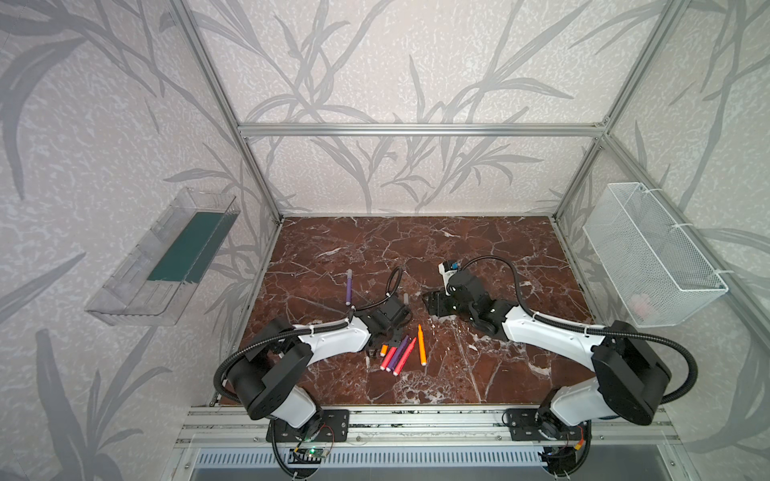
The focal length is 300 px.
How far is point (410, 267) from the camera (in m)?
1.08
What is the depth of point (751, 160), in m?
0.59
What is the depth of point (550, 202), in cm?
124.2
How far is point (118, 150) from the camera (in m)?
0.58
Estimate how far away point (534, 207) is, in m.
1.27
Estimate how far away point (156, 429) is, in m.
0.68
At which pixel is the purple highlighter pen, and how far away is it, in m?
(349, 294), 0.991 m
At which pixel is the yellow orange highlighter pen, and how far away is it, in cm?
(421, 343), 88.4 cm
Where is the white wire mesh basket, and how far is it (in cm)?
(666, 280), 62.4 cm
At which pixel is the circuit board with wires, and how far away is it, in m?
(296, 455), 0.727 m
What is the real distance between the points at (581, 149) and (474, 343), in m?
0.78
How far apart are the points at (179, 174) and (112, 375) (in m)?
0.46
